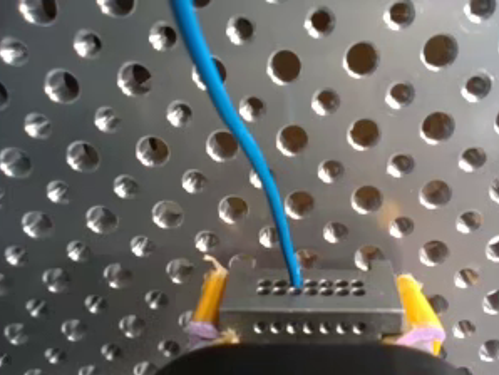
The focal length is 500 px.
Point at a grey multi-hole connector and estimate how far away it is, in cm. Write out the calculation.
Position in the image: (344, 310)
Endpoints: (219, 310), (400, 301)
Span in pixels = sqrt((400 - 219)^2 + (310 - 301)^2) = 181 px
Real span ≈ 4.0 cm
Distance from the camera = focal length * real span / span in pixels = 500 * 4.0 / 181 = 11.0 cm
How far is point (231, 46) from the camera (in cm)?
13.1
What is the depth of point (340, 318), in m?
0.111
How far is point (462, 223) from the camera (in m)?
0.155
